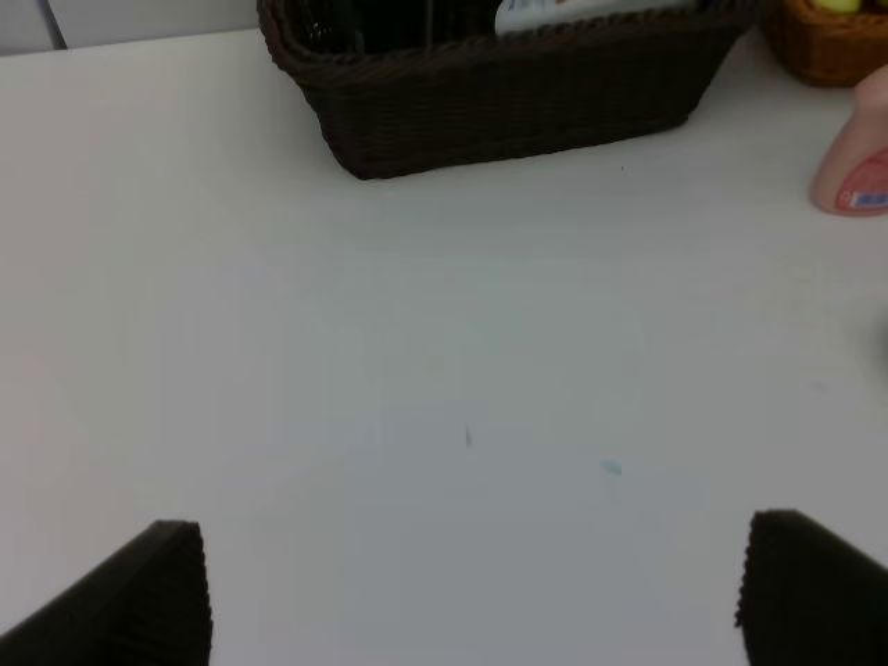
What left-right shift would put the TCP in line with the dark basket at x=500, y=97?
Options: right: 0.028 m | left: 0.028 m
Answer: right: 0.028 m
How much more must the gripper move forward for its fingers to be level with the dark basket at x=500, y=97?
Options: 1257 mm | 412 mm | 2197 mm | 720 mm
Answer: 412 mm
